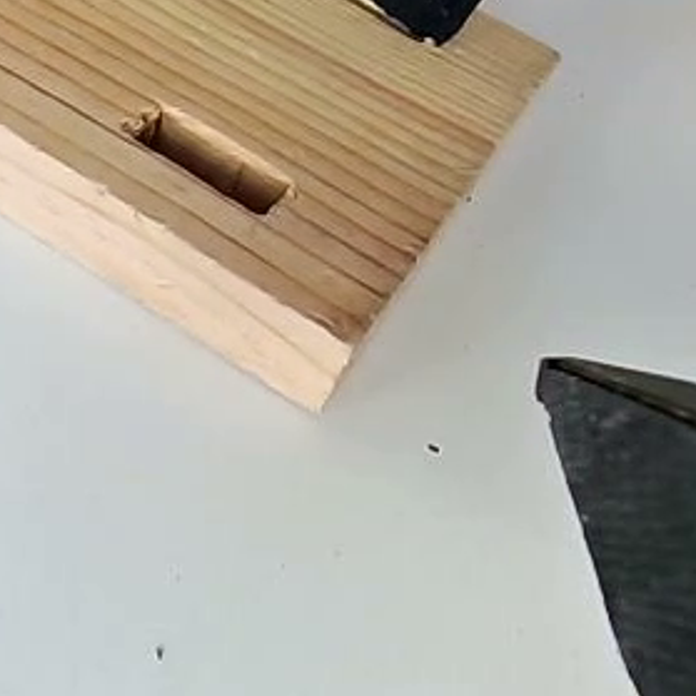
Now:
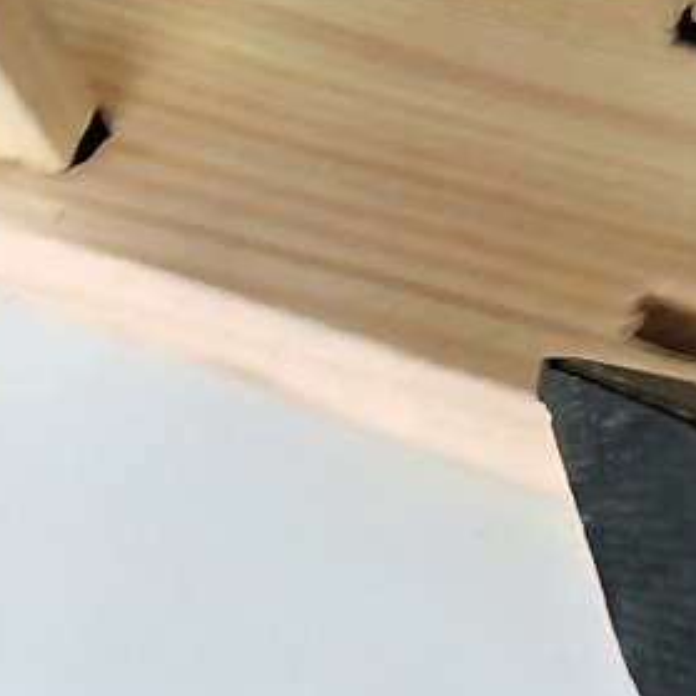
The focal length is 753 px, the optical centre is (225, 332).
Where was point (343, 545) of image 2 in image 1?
[10, 480]
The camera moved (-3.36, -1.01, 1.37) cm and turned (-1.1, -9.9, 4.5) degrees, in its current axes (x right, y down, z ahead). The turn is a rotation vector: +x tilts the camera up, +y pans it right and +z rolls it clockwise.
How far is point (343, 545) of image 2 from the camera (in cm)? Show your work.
Match in image 1: (10, 480)
Lens distortion: small
Corrected for the turn = (10, 480) rotated by (1.1, 9.9, -4.5) degrees = (157, 471)
Disparity in x = 157 − 343 = -186 px
Pixels from centre = 157 − 225 = -68 px
Depth = (focal length × move right − pixels from centre × move ahead) / disparity = (753 × (-3.36) − (-68) × 1.37) / (-186) = (-2530.08 − (-93.16)) / (-186) = -2436.92 / (-186) = 13.1 cm
